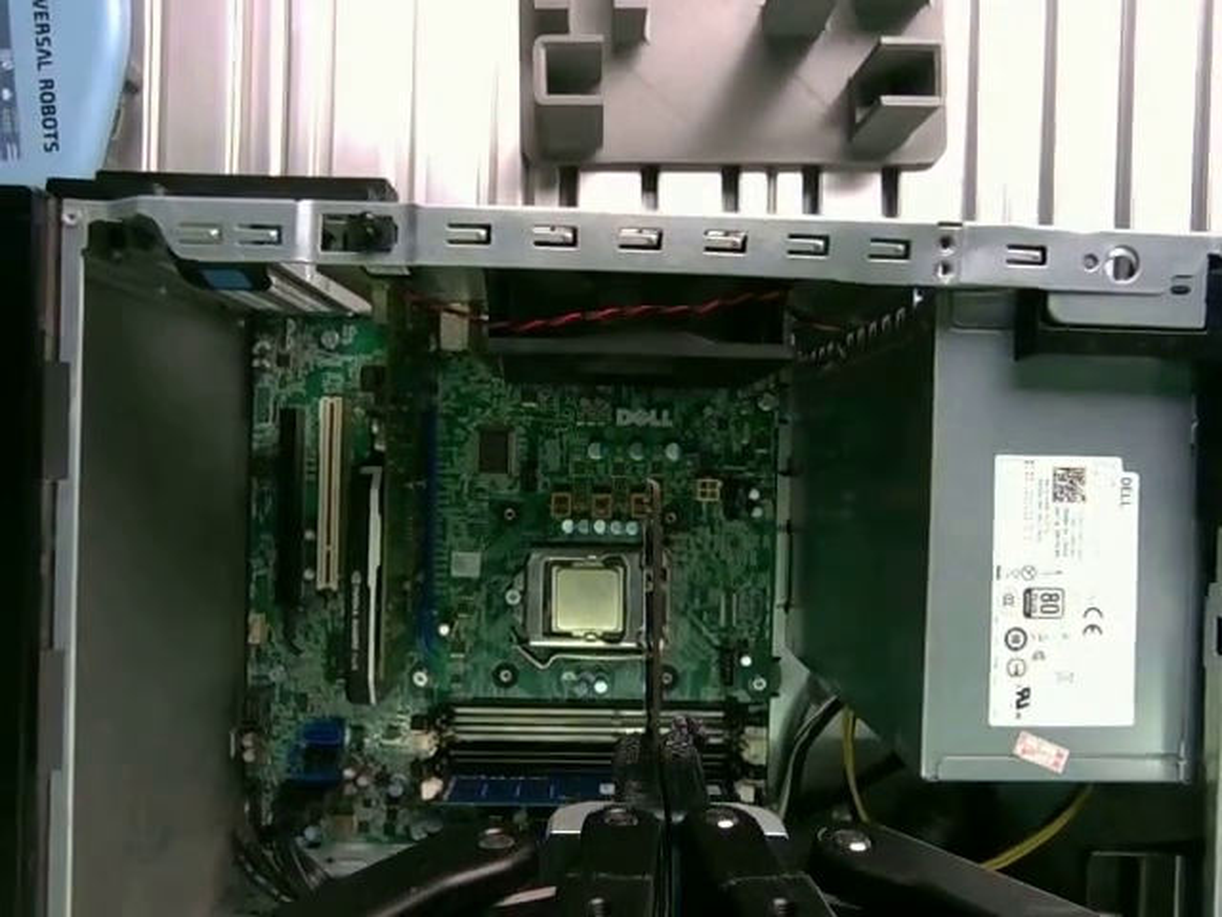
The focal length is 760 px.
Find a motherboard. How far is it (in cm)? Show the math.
Pixel: (447, 511)
Edges: (251, 574), (772, 581)
Span in pixels = √((772 − 251)² + (581 − 574)²) = 521 px
True span ≈ 24.2 cm
Distance from the camera = focal length × true span / span in pixels = 760 × 24.2 / 521 = 35.3 cm
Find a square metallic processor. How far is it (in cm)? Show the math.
Pixel: (587, 591)
Edges: (550, 598), (623, 598)
Span in pixels = 623 − 550 = 73 px
True span ≈ 3.3 cm
Distance from the camera = focal length × true span / span in pixels = 760 × 3.3 / 73 = 34.4 cm
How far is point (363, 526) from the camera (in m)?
0.281
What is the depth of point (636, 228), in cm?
19.5
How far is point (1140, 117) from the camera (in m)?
0.372
